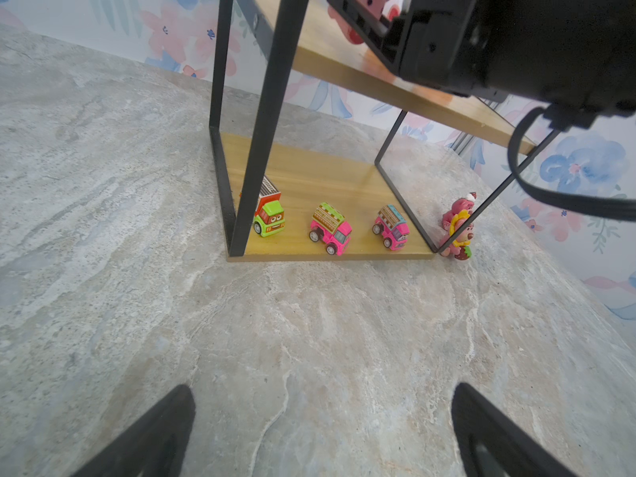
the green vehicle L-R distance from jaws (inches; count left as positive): 2.0
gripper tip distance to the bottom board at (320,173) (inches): 13.3
